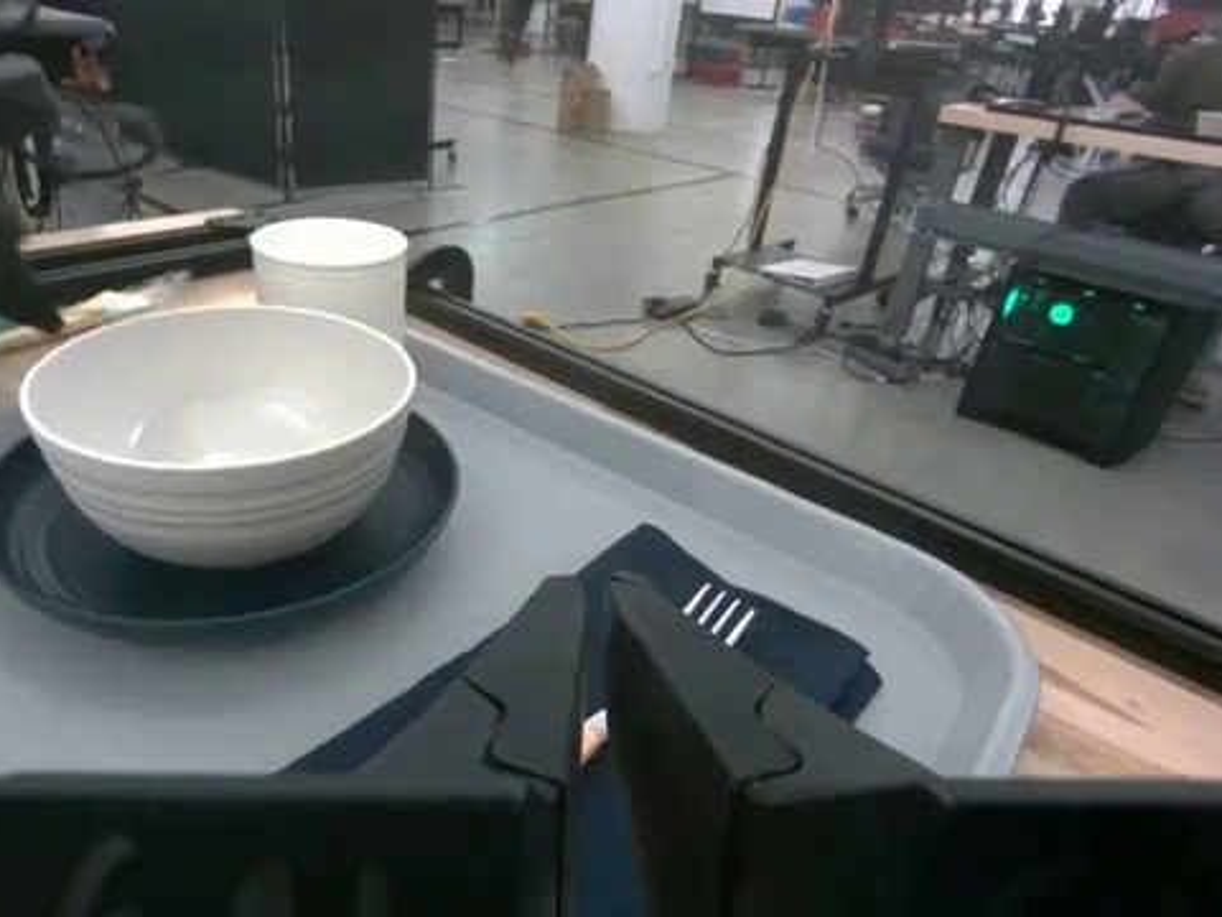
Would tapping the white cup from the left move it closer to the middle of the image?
yes
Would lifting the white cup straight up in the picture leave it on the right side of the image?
no
